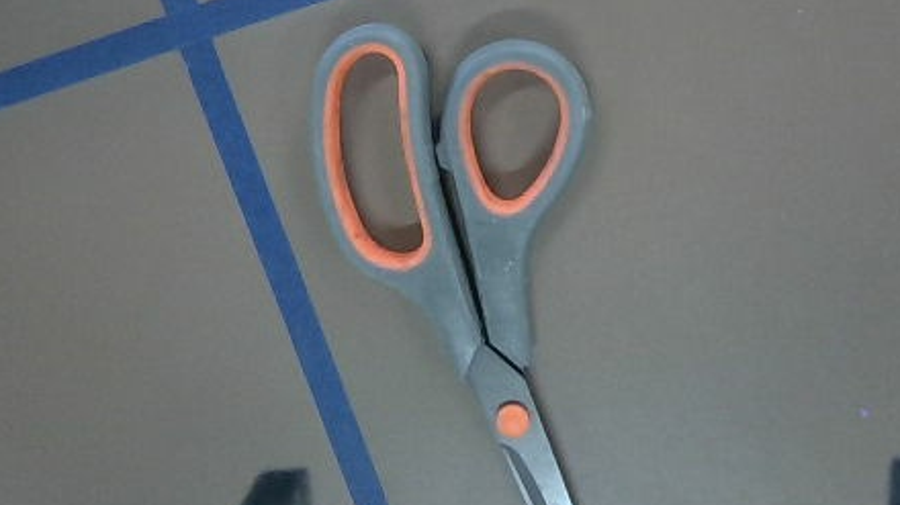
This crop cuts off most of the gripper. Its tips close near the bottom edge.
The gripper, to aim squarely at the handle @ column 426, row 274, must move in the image up.
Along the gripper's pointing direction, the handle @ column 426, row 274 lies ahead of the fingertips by 10.7cm.
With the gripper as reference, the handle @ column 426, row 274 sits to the left.
